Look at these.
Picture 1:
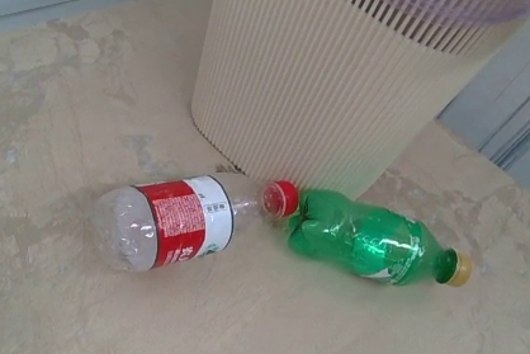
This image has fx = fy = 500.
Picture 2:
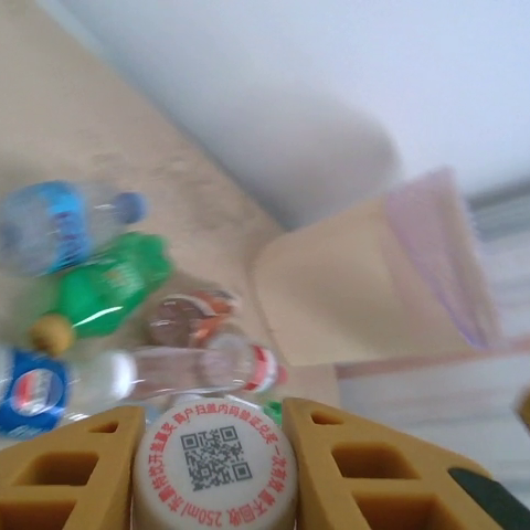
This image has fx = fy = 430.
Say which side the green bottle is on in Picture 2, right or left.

left

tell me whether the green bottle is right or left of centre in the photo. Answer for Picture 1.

right

